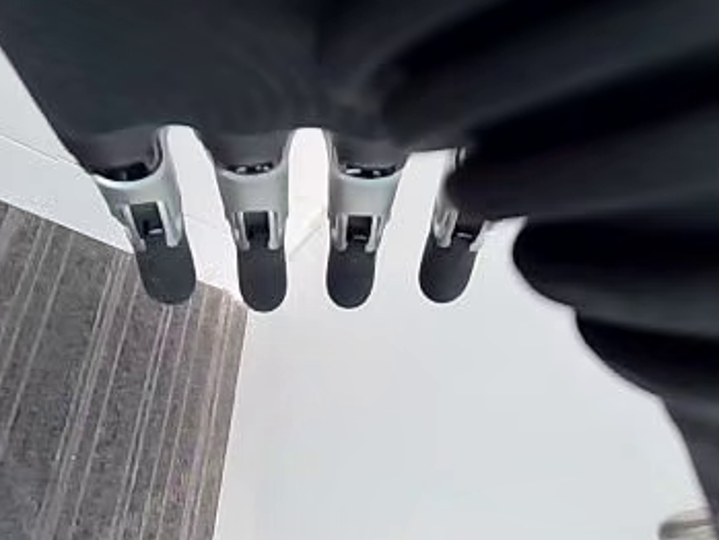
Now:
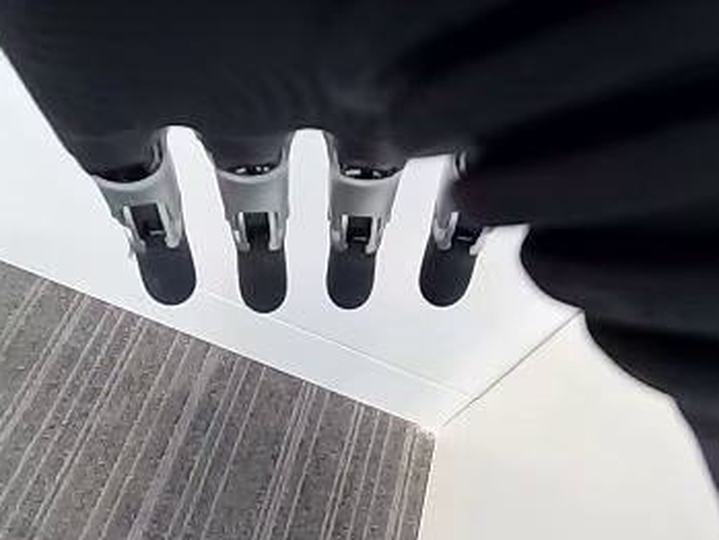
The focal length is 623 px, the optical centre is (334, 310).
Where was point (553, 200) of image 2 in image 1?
on the gripper
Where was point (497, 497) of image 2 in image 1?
[313, 335]
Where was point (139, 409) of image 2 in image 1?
out of view
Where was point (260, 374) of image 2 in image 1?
[68, 239]
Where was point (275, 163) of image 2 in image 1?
on the gripper
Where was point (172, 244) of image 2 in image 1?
on the gripper
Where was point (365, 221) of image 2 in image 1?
on the gripper
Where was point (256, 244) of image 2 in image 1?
on the gripper
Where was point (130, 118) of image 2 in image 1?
on the gripper
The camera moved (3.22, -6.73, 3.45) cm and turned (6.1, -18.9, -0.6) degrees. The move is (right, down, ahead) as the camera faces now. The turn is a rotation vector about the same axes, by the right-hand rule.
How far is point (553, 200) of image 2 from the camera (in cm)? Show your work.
In image 1: it moves with the camera, so can't triangulate
Depth ≈ 7.3 cm
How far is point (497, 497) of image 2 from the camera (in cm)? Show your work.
In image 1: (313, 335)
Lens distortion: small
With the camera's turn undone = (313, 335) rotated by (-6.1, 18.9, 0.6) degrees = (525, 406)
Parallax in y = 406 - 497 = -91 px
Pixels from centre = 406 - 310 = 96 px
Depth = (focal length * move down - pixels from centre * move ahead) / parallax = (623 * (-6.73) - 96 * 3.45) / (-91) = (-4192.79 - 331.2) / (-91) = -4523.99 / (-91) = 49.7 cm
